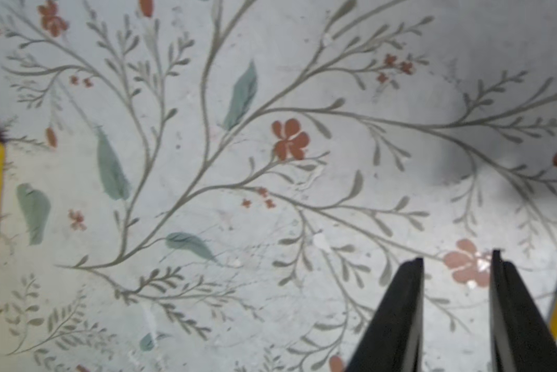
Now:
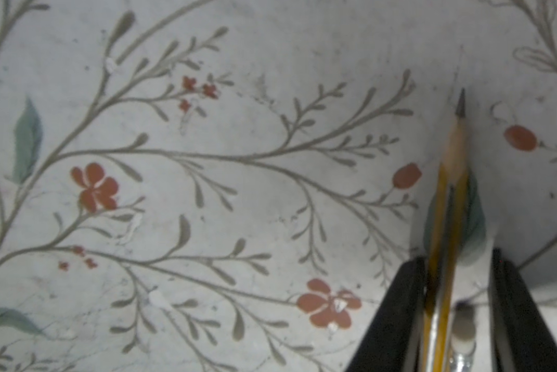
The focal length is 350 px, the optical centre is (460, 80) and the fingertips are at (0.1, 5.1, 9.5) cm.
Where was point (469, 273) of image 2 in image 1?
out of view
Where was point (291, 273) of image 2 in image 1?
[444, 232]
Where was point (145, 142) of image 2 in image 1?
[341, 105]
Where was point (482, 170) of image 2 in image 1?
out of view
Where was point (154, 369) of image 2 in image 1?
[302, 303]
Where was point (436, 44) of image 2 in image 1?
out of view
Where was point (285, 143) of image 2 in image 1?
[462, 117]
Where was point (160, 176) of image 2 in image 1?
[347, 135]
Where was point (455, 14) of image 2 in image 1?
out of view
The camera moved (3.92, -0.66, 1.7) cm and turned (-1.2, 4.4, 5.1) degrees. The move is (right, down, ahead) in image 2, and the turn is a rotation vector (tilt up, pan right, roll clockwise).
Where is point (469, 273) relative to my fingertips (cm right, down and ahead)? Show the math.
Match in image 1: out of view, so can't triangulate
Depth by eye ≈ 9.6 cm
Right of the camera ≈ 0.3 cm
Down from the camera ≈ 4.9 cm
From the fingertips = (right, down, depth) - fingertips = (0.3, 4.9, 9.6) - (0.1, 5.1, 9.5) = (0.2, -0.2, 0.1) cm
Between the fingers? yes
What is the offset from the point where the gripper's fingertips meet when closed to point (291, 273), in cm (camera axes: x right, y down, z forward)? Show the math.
Match in image 1: (444, 232)
Lens distortion: small
With the camera's turn undone = (444, 232) rotated by (1.2, -4.4, -5.1) degrees = (430, 226)
Parallax in x = 430 - 291 = 139 px
Pixels from centre = 430 - 460 = -30 px
Depth = (focal length · move right - pixels from centre · move ahead) / parallax = (350 · 3.92 - (-30) · 1.7) / 139 = (1372 - (-51)) / 139 = 1423 / 139 = 10.2 cm
Right of the camera ≈ -4.9 cm
Down from the camera ≈ 5.3 cm
From the fingertips = (right, down, depth) - fingertips = (-4.9, 5.3, 10.2) - (0.1, 5.1, 9.5) = (-5.0, 0.2, 0.7) cm
Between the fingers? maybe
